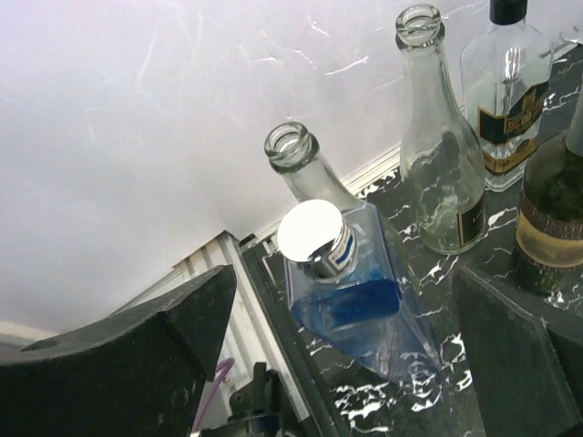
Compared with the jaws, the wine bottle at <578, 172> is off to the right.
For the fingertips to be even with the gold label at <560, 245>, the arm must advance 10.9 cm.
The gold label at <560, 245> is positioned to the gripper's right.
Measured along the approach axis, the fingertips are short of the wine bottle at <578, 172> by 11.6 cm.
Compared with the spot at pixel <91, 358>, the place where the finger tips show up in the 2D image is higher.
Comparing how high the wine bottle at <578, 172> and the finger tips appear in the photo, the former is higher.
